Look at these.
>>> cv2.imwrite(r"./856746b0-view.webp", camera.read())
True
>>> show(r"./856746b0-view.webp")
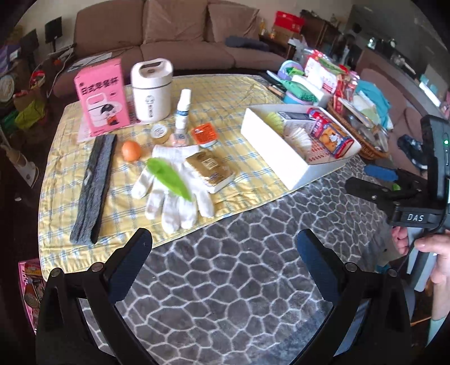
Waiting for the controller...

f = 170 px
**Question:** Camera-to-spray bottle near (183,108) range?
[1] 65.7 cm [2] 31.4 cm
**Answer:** [2]

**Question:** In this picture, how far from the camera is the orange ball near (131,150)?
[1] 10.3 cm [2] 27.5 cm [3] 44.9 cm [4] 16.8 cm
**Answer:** [2]

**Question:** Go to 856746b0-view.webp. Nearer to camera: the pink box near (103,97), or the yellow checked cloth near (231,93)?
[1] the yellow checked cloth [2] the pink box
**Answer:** [2]

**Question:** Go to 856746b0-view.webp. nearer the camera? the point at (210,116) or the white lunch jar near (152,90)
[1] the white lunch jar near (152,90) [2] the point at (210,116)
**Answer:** [1]

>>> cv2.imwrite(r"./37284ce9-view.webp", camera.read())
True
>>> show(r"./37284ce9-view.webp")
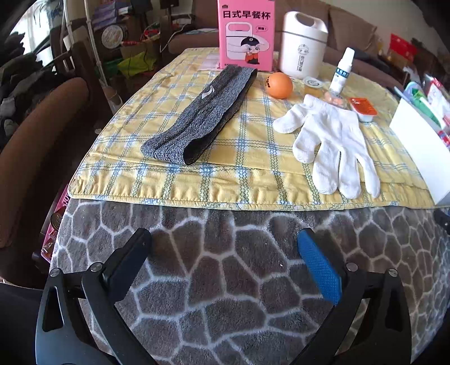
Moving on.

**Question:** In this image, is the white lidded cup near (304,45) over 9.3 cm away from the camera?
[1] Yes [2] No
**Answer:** [1]

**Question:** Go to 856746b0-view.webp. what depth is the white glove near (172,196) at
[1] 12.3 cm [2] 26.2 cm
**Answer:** [2]

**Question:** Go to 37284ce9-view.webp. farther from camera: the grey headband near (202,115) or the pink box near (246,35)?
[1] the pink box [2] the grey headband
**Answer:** [1]

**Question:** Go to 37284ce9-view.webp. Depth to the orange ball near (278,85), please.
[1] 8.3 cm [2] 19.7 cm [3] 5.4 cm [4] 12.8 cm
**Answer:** [2]

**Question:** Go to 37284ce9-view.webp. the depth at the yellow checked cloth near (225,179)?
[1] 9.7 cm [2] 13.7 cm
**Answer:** [2]

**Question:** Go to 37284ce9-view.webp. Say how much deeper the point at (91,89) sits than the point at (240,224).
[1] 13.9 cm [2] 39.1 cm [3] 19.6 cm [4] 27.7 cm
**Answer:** [2]

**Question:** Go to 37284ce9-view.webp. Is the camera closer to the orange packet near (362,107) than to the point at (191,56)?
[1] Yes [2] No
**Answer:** [1]

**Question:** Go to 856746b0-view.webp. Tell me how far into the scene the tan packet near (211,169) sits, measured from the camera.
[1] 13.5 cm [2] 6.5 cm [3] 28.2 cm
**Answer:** [3]

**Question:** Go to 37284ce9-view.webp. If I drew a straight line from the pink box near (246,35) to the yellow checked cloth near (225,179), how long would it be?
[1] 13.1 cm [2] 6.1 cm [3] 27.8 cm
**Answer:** [3]

